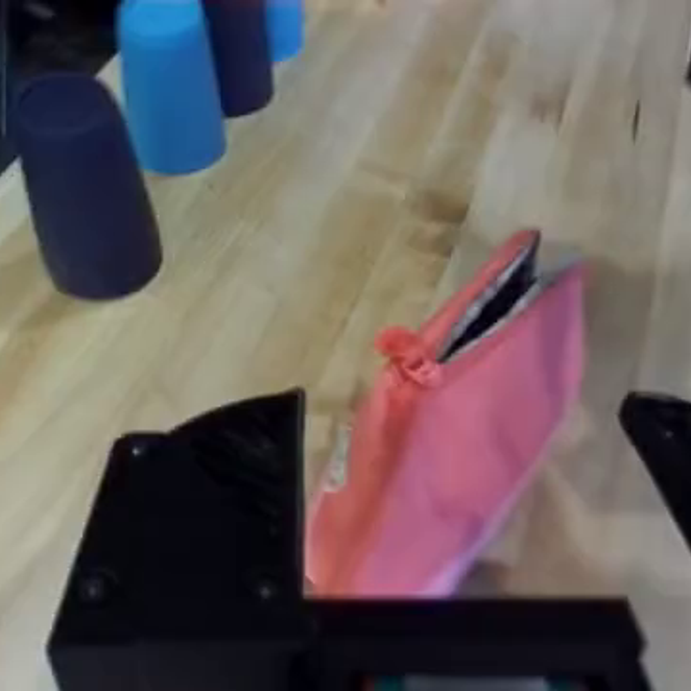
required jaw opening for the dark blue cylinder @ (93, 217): 6.2 centimeters.
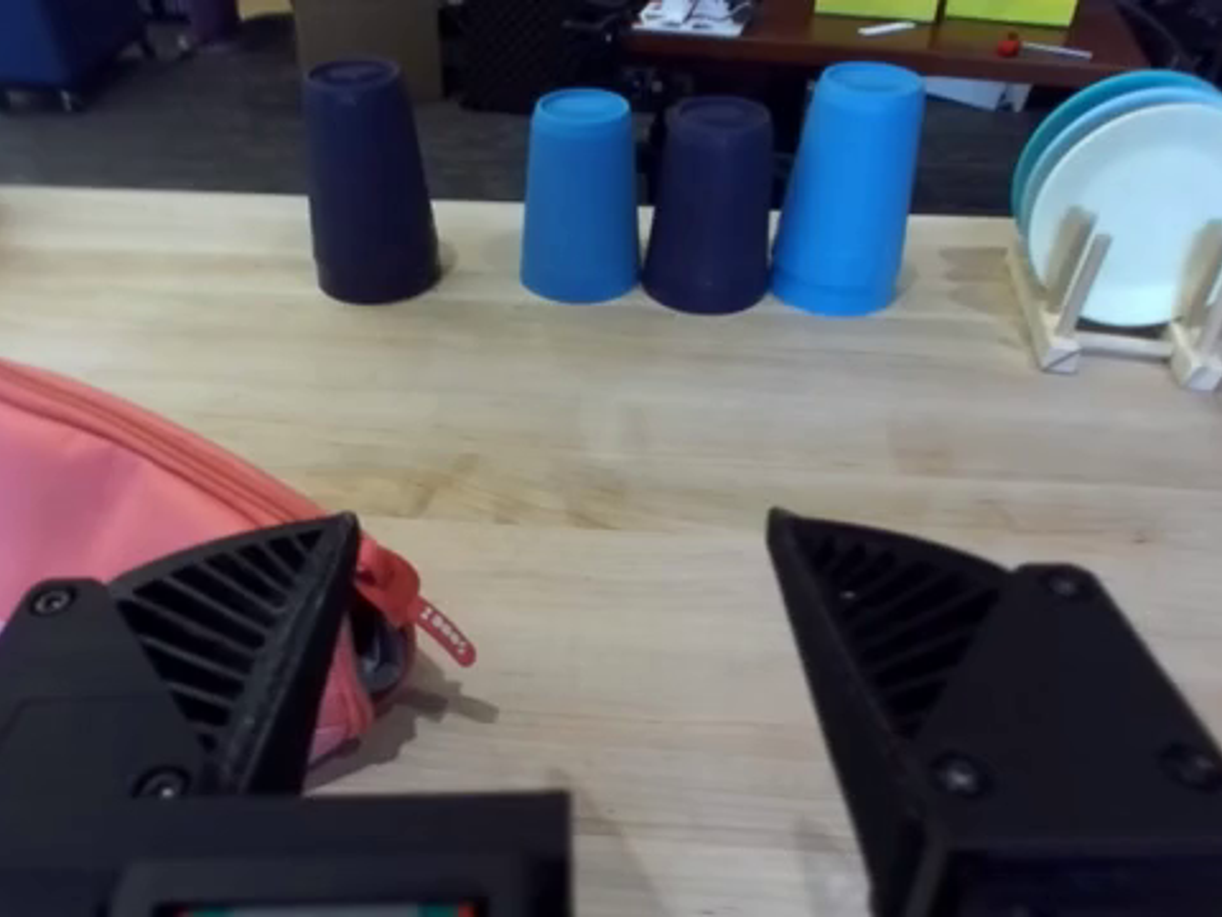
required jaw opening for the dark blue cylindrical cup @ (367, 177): 6.3 centimeters.
